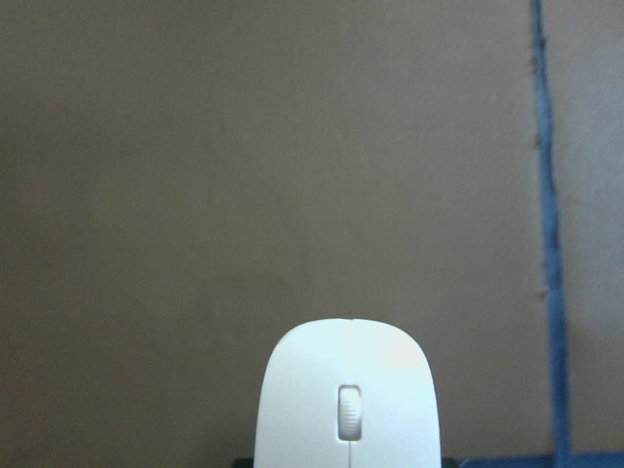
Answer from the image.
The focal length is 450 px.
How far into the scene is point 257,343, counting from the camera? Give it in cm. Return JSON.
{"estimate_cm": 22.0}

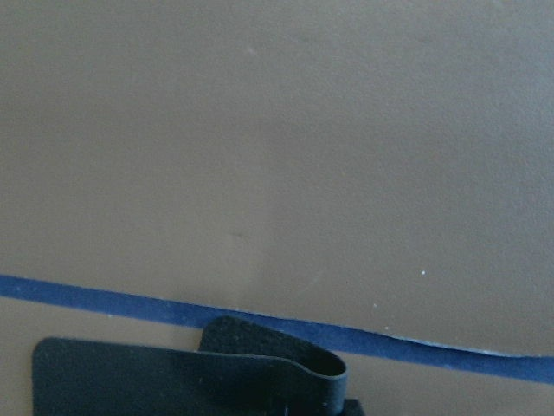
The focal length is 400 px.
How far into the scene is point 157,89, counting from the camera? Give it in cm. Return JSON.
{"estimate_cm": 16.5}

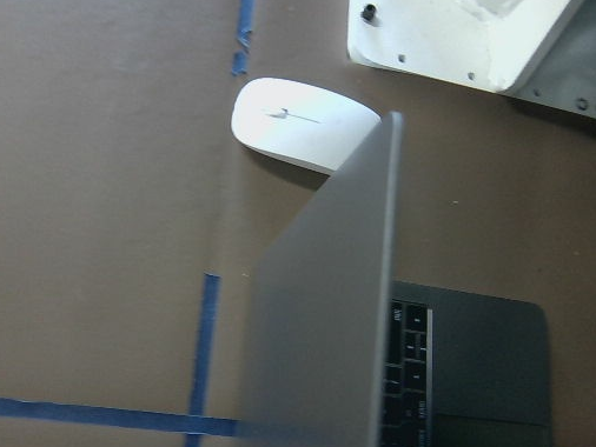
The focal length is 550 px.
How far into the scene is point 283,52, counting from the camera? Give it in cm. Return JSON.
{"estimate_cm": 40.7}

